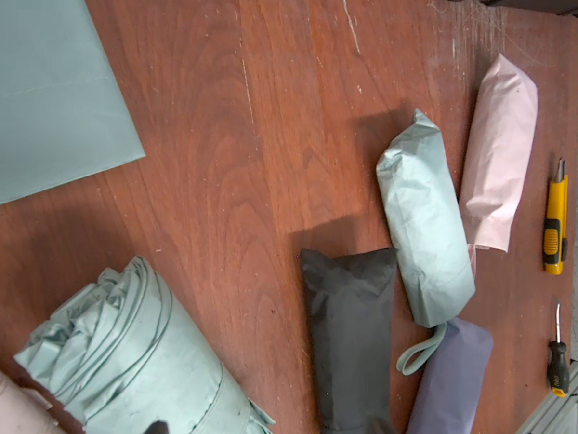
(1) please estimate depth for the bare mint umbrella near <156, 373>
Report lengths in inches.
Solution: 5.4 in
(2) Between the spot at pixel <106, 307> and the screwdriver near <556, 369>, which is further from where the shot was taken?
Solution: the screwdriver near <556, 369>
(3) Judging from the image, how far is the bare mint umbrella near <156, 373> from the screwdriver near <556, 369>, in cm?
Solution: 64.1 cm
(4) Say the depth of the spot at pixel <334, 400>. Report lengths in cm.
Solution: 23.2 cm
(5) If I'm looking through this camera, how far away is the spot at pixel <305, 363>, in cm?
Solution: 24.9 cm
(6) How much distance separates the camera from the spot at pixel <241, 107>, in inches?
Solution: 8.4 in
